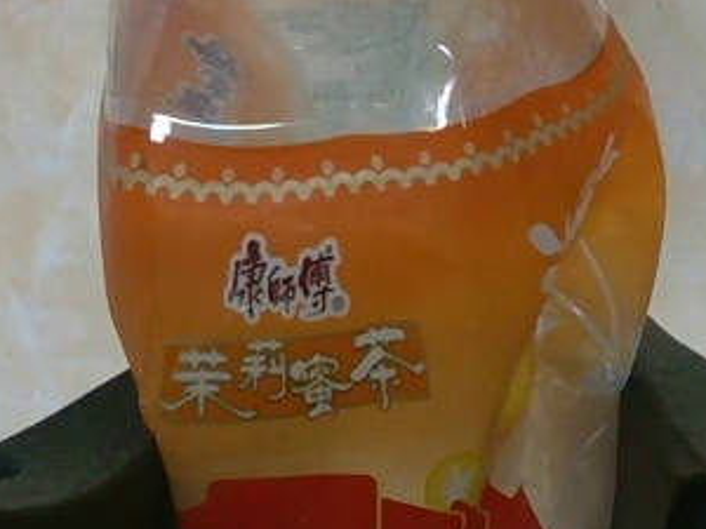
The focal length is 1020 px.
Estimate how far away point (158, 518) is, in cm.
7.1
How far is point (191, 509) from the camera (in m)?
0.083
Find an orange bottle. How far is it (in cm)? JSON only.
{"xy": [382, 163], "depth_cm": 8.3}
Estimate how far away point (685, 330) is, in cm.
29.9
